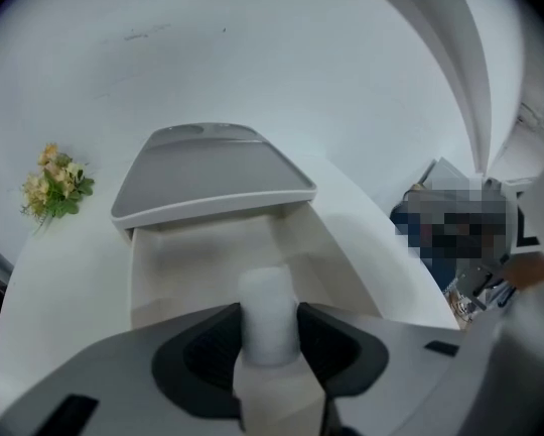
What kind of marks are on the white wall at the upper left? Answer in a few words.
faint dark scuff marks
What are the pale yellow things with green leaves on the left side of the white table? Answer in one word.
flowers
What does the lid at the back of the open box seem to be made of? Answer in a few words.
plastic
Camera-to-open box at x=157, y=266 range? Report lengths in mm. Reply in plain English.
It's about 124 millimetres away.
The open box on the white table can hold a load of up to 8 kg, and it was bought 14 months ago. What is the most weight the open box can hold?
8 kg
